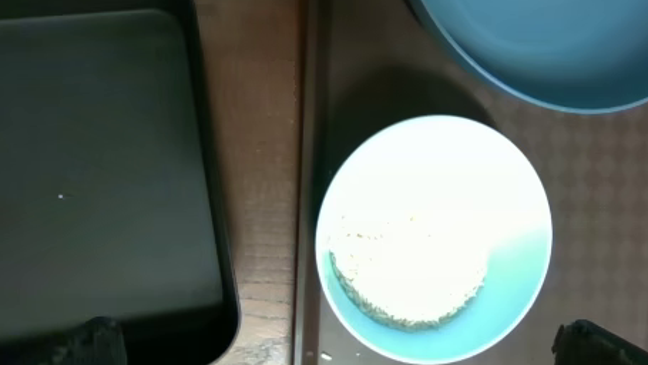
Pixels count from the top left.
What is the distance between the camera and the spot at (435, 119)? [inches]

roughly 8 in

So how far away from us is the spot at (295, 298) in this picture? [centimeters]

roughly 26 cm

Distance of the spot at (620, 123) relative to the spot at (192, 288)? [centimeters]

roughly 28 cm

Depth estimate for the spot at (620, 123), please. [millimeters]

roughly 286 mm

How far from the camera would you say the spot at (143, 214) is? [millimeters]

roughly 244 mm

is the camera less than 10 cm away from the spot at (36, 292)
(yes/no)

no

